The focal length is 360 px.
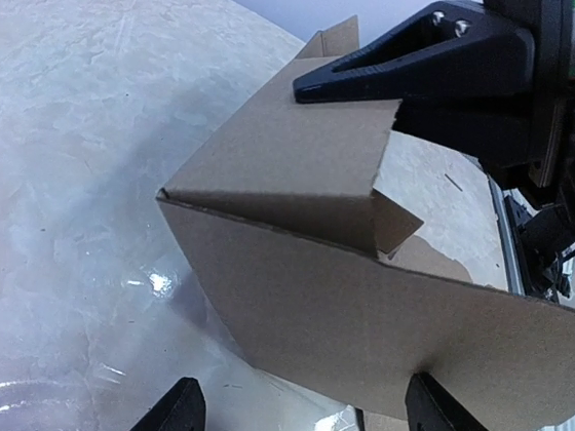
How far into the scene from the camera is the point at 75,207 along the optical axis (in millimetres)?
166

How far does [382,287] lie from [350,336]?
2.7 cm

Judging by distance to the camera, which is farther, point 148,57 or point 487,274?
point 487,274

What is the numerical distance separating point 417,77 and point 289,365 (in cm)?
11.7

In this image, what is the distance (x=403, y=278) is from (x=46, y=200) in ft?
0.567

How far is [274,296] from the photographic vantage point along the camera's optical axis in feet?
0.339

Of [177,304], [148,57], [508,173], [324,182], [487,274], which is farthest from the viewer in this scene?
[487,274]

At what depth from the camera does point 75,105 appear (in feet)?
0.685

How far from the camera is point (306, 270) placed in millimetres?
88

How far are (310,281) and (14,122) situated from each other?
0.207m

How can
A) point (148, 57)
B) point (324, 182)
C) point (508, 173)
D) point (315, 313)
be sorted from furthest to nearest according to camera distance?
point (148, 57)
point (508, 173)
point (315, 313)
point (324, 182)

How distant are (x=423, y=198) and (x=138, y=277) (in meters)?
0.282

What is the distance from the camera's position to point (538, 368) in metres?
0.072

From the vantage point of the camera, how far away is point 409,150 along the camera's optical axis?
408mm

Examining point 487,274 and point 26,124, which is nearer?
point 26,124

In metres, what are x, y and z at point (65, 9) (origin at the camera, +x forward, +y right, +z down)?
(0.275, -0.225, -0.205)

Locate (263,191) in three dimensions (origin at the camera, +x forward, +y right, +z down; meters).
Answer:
(0.083, -0.006, -0.006)

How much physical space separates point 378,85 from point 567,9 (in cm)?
6.6

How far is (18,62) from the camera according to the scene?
0.674 feet

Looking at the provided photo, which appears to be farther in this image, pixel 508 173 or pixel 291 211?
pixel 508 173

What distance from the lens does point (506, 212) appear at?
44.8 cm

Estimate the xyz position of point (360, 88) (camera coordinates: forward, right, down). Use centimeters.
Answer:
(10.7, 2.3, -4.0)

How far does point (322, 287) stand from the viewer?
9.0 cm
